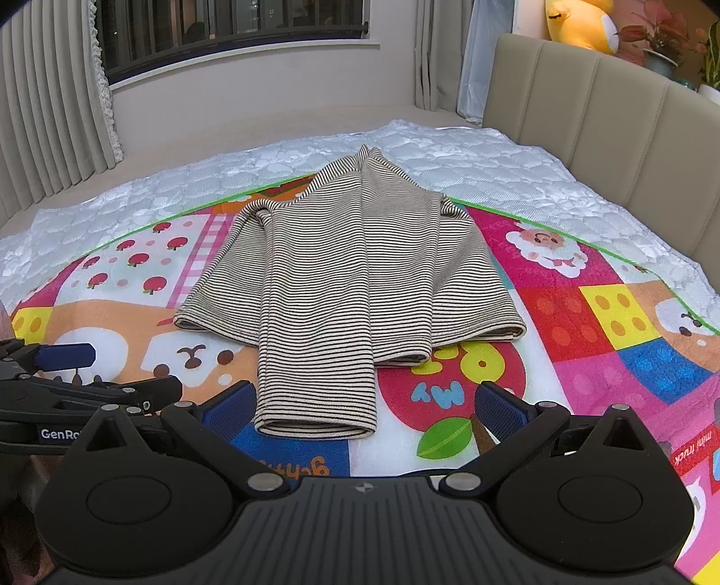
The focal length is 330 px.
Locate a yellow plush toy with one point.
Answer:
(575, 22)

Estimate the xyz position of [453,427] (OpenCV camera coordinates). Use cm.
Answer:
(6.7, 9.1, 23.4)

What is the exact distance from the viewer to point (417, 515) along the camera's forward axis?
0.047 meters

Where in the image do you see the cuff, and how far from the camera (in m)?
(314, 420), 0.223 m

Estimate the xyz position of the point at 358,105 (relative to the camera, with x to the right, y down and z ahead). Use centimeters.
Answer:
(-2.6, -98.0, 145.4)

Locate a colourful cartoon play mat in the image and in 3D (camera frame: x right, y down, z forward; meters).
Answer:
(585, 351), at (0.220, 0.046, 0.281)

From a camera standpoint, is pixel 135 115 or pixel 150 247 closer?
pixel 150 247

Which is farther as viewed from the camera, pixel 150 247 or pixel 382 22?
pixel 382 22

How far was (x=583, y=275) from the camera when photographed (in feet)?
1.181

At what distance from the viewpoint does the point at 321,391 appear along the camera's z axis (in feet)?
0.787

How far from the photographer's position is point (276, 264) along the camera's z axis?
33.3 centimetres

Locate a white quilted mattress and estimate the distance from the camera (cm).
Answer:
(495, 157), 65.3 cm

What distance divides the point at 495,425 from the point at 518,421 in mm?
18

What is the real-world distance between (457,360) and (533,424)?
209mm

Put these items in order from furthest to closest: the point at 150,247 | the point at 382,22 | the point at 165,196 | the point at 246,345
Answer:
the point at 382,22, the point at 165,196, the point at 150,247, the point at 246,345

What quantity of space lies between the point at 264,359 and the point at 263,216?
0.202 metres

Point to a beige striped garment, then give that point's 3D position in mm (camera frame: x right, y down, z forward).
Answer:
[351,288], at (-11, -15, 305)

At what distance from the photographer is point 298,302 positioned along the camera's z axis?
0.997 ft

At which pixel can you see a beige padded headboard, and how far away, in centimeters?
[607, 134], 51.8 centimeters

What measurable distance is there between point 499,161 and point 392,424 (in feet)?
2.049

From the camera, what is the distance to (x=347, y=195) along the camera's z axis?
1.288 ft

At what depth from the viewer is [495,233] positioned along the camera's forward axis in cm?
42.2

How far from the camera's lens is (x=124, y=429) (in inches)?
2.47
